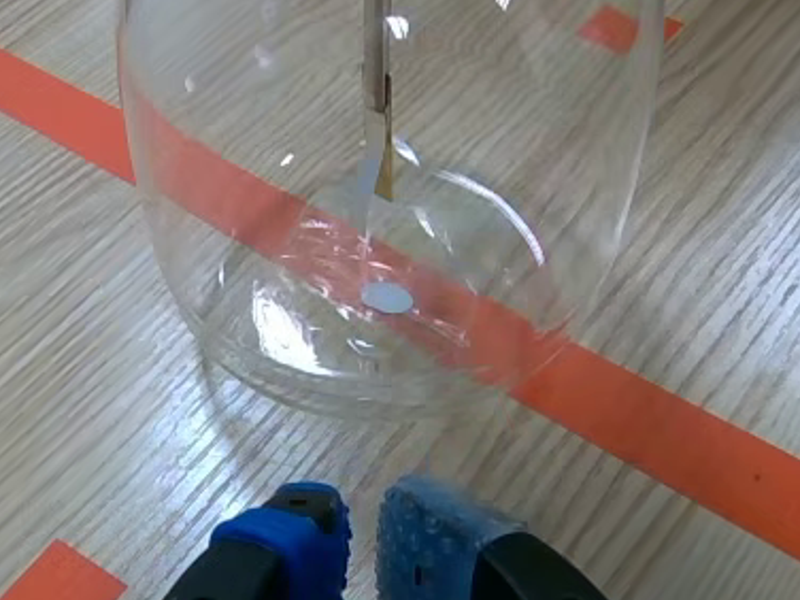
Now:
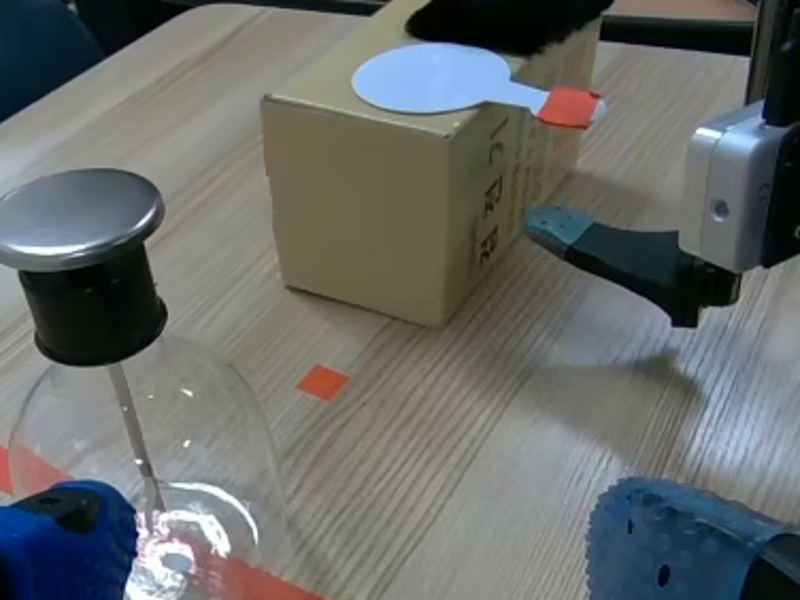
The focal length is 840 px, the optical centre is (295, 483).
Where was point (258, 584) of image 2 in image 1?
[538, 351]
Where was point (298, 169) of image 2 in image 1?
out of view
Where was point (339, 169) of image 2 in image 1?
out of view
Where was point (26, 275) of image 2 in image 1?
out of view
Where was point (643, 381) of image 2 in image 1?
out of view
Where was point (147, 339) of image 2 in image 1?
out of view
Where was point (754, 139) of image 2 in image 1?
out of view
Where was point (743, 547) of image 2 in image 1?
on the gripper
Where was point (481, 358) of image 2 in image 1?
out of view
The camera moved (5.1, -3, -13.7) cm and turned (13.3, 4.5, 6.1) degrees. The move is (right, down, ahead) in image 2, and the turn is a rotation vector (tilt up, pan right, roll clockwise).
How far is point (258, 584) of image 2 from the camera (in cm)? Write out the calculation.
Match in image 1: (538, 351)
Lens distortion: small
With the camera's turn undone = (538, 351) rotated by (-13.3, -4.5, -6.1) degrees = (461, 527)
Shift in x = 461 - 258 = 203 px
Pixels from centre = 461 - 295 = 166 px
Depth = (focal length · move right - pixels from centre · move ahead) / shift = (840 · 5.1 - 166 · (-13.7)) / 203 = (4284 - (-2274.2)) / 203 = 6558.2 / 203 = 32.3 cm
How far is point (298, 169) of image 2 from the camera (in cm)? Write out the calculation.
Match in image 1: out of view, so can't triangulate
Estimated depth ≈ 39.3 cm
